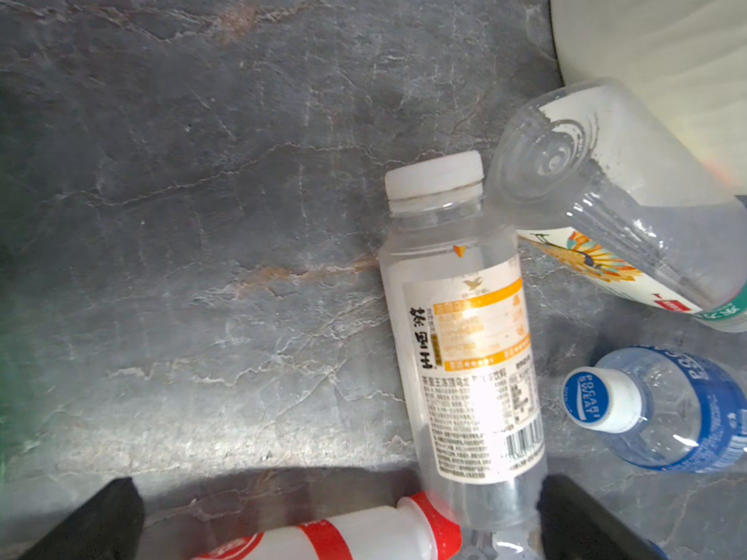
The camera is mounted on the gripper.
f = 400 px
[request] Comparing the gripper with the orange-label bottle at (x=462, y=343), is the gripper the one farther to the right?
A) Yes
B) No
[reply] B
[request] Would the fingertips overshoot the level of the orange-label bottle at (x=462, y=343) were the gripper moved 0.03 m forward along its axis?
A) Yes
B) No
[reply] B
